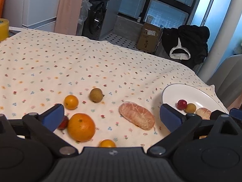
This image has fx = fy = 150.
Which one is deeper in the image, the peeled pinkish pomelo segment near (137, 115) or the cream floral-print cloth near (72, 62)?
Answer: cream floral-print cloth
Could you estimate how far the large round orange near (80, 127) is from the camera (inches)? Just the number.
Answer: 8.0
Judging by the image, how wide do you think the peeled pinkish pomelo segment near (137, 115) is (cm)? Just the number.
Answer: 3.7
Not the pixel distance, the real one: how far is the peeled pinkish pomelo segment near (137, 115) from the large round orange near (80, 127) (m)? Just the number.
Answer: 0.115
